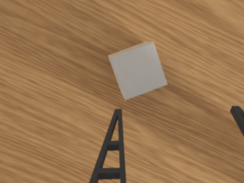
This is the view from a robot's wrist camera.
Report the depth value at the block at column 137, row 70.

Approximately 0.209 metres.

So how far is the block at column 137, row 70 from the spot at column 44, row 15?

Approximately 0.111 metres.

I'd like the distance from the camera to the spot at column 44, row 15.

Approximately 0.229 metres.

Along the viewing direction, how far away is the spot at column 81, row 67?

Approximately 0.244 metres.

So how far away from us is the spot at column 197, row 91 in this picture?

Approximately 0.262 metres.

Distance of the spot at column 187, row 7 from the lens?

Approximately 0.243 metres.

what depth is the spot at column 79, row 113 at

Approximately 0.254 metres.

